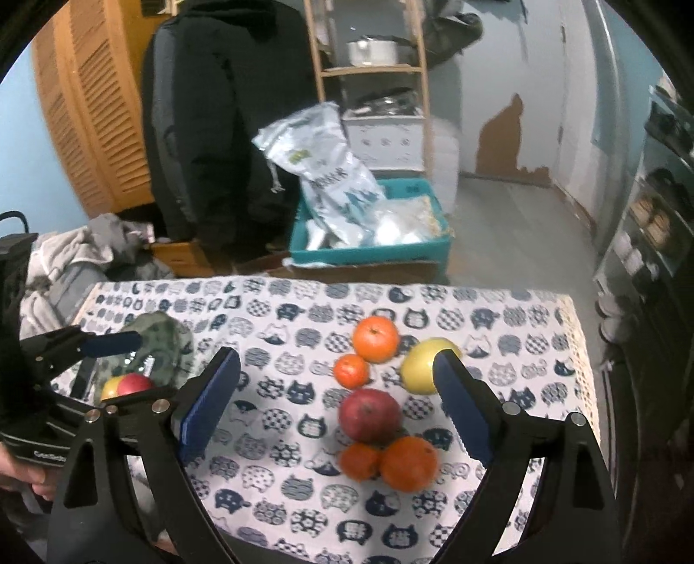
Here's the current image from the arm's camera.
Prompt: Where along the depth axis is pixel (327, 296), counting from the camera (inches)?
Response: Depth: 17.1in.

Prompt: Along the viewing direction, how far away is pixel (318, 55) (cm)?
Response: Somewhere near 54.0cm.

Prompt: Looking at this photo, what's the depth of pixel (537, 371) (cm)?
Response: The camera is 28.4cm from pixel (537, 371).

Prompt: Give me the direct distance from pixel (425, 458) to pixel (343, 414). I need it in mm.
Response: I get 104mm.

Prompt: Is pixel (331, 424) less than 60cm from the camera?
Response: yes

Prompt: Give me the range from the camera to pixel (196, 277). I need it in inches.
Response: Its depth is about 41.1in.

